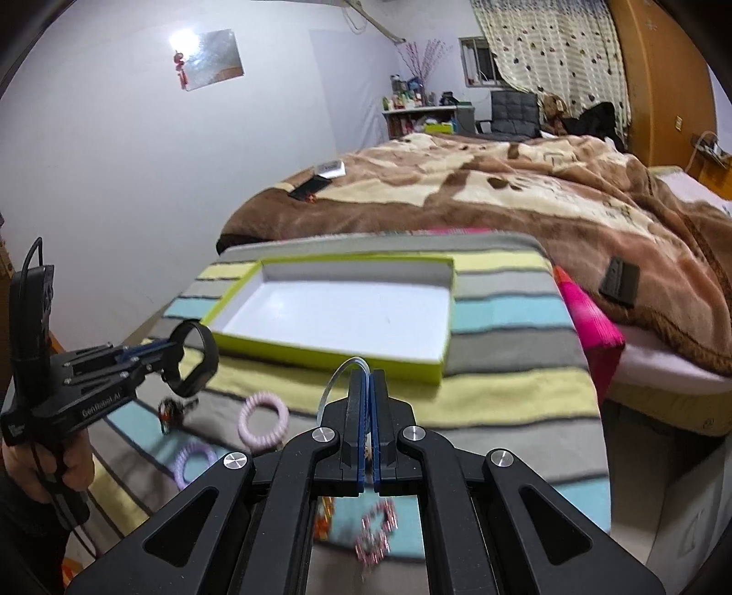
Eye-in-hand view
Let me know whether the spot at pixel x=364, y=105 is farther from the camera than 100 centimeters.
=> yes
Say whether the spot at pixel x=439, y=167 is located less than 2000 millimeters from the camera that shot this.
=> yes
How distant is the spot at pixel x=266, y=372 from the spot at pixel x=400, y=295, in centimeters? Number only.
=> 17.1
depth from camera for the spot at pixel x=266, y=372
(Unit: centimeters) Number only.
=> 26.8
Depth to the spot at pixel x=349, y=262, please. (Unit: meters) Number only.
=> 0.358
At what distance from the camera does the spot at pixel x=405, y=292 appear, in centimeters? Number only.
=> 32.5
